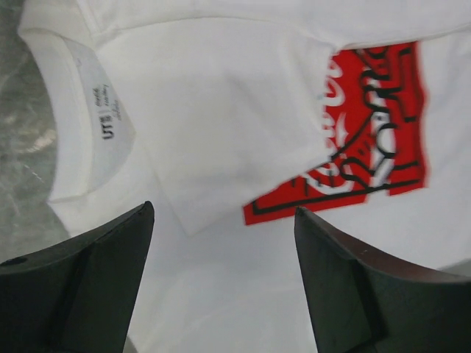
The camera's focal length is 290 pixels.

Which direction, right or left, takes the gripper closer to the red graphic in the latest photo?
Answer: right
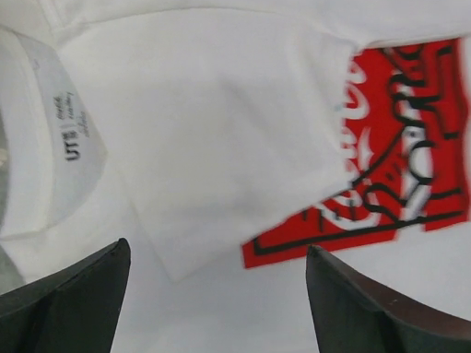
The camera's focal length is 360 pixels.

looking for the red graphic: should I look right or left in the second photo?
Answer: right
